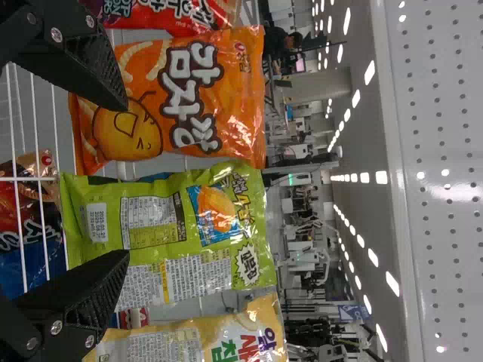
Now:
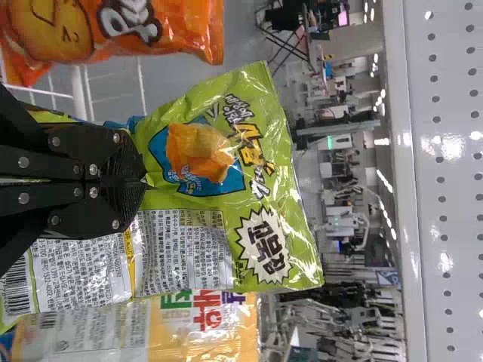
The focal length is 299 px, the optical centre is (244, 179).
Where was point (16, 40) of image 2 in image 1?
[95, 145]
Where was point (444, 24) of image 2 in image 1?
[427, 156]
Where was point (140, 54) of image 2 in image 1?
[194, 156]
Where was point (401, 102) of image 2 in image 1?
[401, 207]
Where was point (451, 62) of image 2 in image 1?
[433, 182]
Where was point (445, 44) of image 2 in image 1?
[428, 169]
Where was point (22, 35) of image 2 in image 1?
[101, 142]
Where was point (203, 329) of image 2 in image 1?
out of view
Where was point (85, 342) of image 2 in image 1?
out of view
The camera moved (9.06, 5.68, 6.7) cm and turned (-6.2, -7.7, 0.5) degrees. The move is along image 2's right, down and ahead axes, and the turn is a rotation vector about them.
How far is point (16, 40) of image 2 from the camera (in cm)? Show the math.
In image 1: (95, 145)
Lens distortion: small
Corrected for the turn = (95, 145) rotated by (6.2, 7.7, -0.5) degrees = (140, 116)
Shift in x = 140 - 16 = 124 px
Pixels from centre = 140 - 244 = -104 px
Depth = (focal length * move right - pixels from centre * move ahead) / shift = (299 * 9.06 - (-104) * 6.7) / 124 = (2708.94 - (-696.8)) / 124 = 3405.74 / 124 = 27.5 cm
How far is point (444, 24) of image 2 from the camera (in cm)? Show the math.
In image 1: (427, 156)
Lens distortion: small
Corrected for the turn = (427, 156) rotated by (6.2, 7.7, -0.5) degrees = (491, 117)
Shift in y = 117 - 24 = 93 px
Pixels from centre = 117 - 179 = -62 px
Depth = (focal length * move down - pixels from centre * move ahead) / shift = (299 * 5.68 - (-62) * 6.7) / 93 = (1698.32 - (-415.4)) / 93 = 2113.72 / 93 = 22.7 cm
